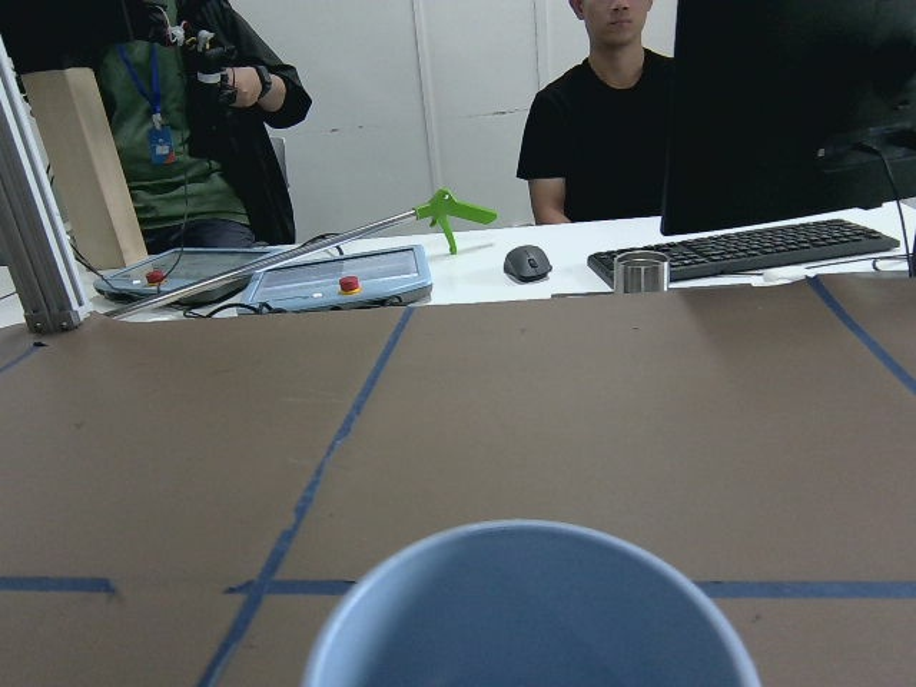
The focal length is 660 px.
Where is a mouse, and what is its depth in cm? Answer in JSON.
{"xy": [530, 262], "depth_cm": 105.0}
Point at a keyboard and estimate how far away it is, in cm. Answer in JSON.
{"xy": [744, 251], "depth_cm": 99.9}
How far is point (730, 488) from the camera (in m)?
0.38
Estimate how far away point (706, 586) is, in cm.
31.4
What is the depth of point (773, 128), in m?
0.68
